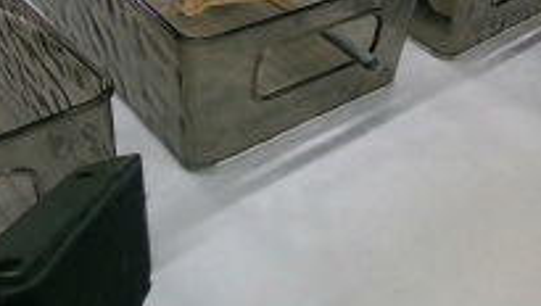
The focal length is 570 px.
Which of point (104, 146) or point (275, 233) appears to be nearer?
point (104, 146)

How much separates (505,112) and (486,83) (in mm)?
30

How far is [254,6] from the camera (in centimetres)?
40.5

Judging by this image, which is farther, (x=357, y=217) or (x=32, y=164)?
(x=357, y=217)

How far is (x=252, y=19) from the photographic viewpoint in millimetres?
389

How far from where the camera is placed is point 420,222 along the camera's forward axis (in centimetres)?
27.0

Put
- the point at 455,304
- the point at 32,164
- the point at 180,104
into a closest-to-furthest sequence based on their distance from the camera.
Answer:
the point at 32,164 < the point at 455,304 < the point at 180,104

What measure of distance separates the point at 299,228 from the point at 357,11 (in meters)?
0.110

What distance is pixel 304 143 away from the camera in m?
0.304

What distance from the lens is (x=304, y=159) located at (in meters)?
0.297

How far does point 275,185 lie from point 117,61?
4.12 inches

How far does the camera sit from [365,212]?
0.272 metres

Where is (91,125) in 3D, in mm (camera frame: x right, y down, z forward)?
(-61, -10, 203)

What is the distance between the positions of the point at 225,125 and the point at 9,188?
0.100 metres

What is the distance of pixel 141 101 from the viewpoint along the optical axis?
0.977ft

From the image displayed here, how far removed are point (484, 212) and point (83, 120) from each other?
0.628ft

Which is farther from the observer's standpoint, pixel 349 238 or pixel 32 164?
pixel 349 238

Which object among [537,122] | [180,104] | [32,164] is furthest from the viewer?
[537,122]

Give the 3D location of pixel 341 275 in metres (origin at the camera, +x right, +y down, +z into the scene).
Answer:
(0.031, 0.053, 0.245)

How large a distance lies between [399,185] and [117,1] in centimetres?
16.3

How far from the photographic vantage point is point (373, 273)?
247 mm

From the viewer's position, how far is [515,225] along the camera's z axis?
273 millimetres

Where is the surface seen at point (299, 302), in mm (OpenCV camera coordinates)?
(12, 61, 235)
